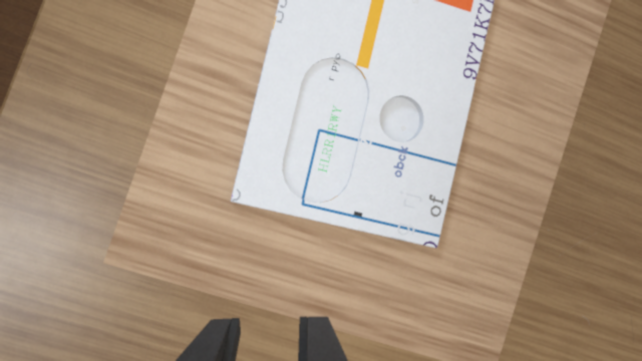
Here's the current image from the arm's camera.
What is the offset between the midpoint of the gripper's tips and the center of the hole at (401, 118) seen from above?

5 inches

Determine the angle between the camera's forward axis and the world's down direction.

11 deg

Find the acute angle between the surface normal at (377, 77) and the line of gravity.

0 deg

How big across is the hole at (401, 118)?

1 inch

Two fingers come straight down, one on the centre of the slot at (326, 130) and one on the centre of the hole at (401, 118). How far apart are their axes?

2 inches

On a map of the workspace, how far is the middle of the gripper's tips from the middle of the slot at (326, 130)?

3 inches

